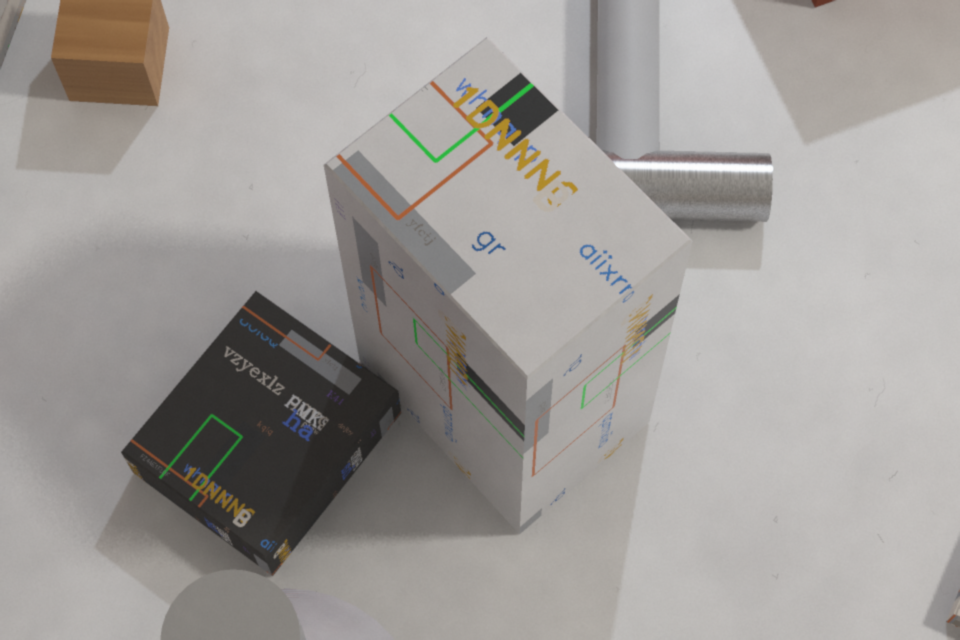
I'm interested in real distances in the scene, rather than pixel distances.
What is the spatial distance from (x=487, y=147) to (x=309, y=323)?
19.0 centimetres

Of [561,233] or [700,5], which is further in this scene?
[700,5]

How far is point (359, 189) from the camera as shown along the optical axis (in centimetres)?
60.0

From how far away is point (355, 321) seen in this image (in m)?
0.723

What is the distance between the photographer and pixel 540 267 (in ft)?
1.937

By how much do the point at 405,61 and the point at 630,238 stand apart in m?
0.247

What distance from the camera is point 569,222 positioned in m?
0.595

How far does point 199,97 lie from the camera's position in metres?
0.809

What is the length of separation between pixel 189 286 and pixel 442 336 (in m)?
0.183

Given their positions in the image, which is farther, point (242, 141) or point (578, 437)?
point (242, 141)

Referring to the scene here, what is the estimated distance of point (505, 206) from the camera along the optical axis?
0.598 m

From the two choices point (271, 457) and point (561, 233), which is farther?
point (271, 457)

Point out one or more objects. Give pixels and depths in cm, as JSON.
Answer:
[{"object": "box", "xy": [263, 432], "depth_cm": 72.8}]

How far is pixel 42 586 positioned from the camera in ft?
2.416

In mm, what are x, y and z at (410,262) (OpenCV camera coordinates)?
(-21, -17, 597)

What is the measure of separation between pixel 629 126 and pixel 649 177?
2.4cm

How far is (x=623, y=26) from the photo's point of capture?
31.13 inches

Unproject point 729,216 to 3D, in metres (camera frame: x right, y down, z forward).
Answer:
(0.097, -0.040, 0.773)
